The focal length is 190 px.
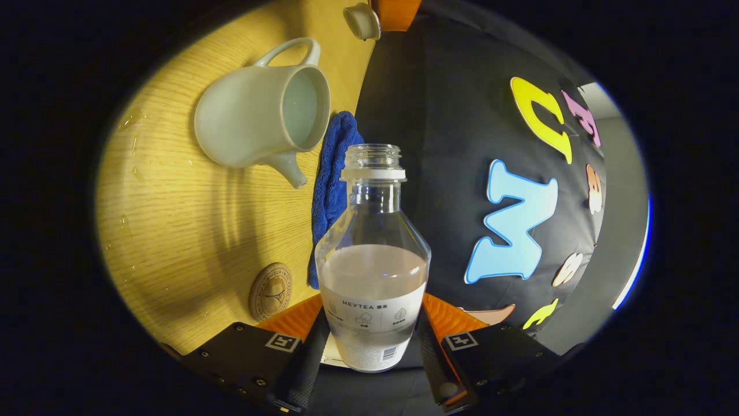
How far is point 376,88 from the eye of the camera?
14.27 inches

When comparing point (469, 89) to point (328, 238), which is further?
point (469, 89)

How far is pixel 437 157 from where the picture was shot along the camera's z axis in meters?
0.36

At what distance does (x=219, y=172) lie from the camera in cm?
11.7

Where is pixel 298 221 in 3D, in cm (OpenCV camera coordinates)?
(-10.8, 1.5, 25.9)

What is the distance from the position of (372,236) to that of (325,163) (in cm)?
22.8

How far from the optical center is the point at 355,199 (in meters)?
0.10

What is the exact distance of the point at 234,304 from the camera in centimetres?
13.2

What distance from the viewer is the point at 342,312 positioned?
86 millimetres

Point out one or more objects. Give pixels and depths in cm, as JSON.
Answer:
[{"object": "round wooden coaster", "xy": [270, 290], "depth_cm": 17.8}, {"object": "pale teapot", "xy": [260, 115], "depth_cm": 6.6}]

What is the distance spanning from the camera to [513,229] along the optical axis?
0.37 m

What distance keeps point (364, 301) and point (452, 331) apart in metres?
0.06

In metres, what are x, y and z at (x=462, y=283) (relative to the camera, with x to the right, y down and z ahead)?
(0.249, 0.219, 0.419)

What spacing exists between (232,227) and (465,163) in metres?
0.43

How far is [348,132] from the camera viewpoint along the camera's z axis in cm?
28.8

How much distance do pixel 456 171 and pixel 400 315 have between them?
36.5 cm

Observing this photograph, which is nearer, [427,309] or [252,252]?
[427,309]

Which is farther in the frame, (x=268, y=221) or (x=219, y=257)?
(x=268, y=221)
